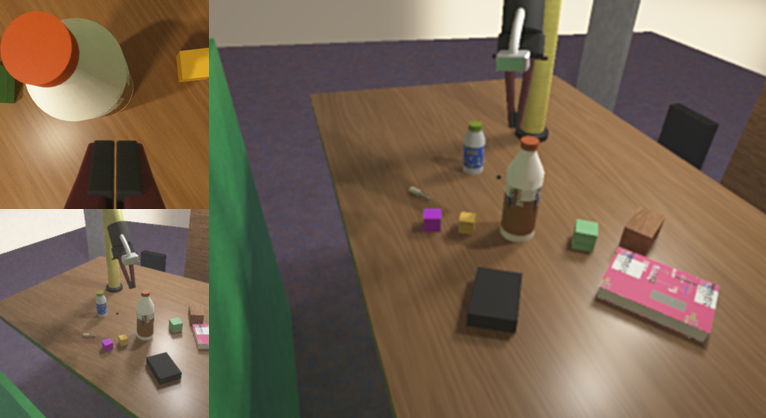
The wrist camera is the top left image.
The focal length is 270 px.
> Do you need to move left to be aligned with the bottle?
yes
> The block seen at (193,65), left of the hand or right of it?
Hmm, right.
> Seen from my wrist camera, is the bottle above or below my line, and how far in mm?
Offset is 38 millimeters up.
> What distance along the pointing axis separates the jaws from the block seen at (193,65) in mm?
Roughly 168 millimeters.
